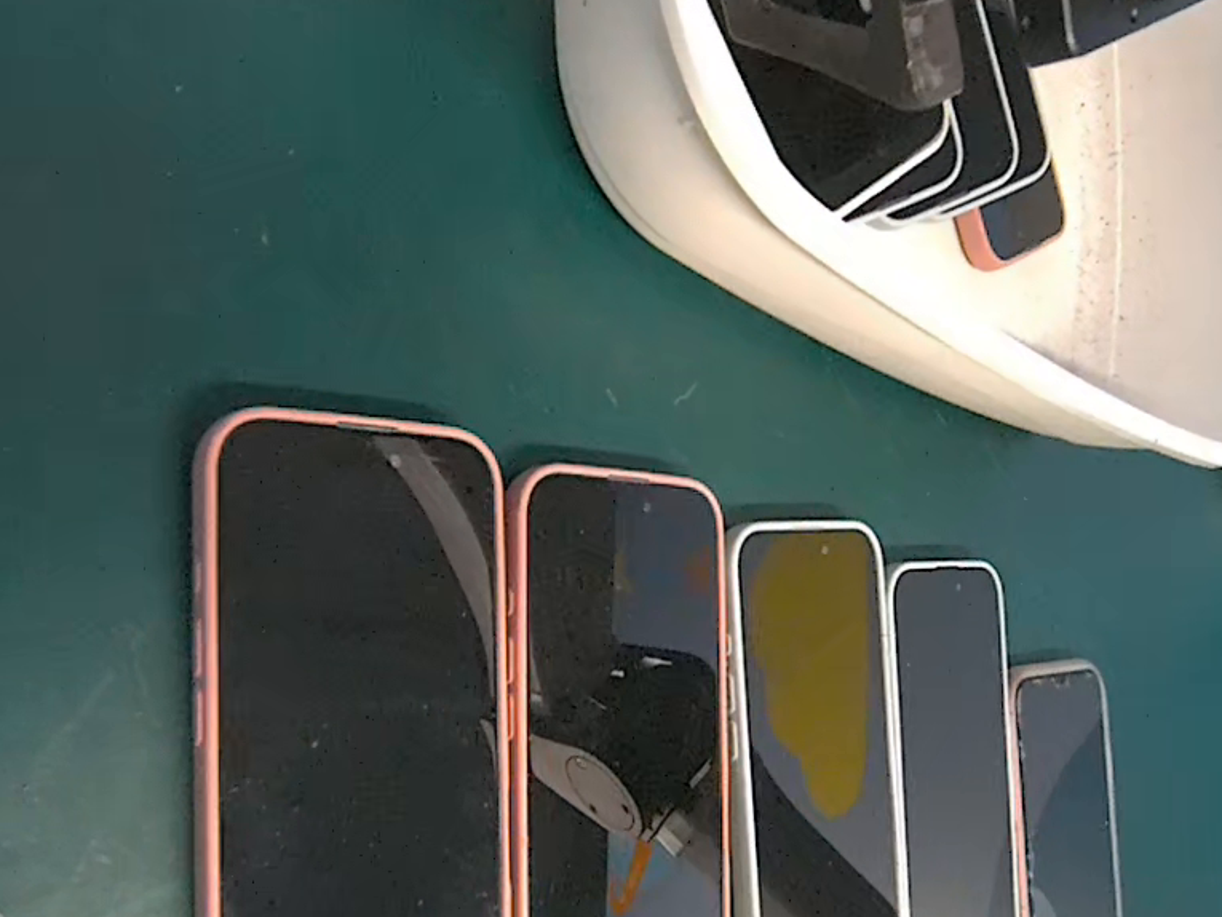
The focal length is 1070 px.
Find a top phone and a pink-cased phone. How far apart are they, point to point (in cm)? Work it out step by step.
Top phone: pixel (345, 515), depth ≈ 24.6 cm
Pink-cased phone: pixel (259, 416), depth ≈ 23.4 cm
Gap across the image ≈ 2.5 cm
Depth gap = 24.6 - 23.4 = 1.2 cm
Distance = √(gap across the image² + depth gap²) = √(2.5² + 1.2²) = 2.8 cm
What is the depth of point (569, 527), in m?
0.29
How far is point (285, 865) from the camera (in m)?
0.23
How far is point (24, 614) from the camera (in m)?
0.21
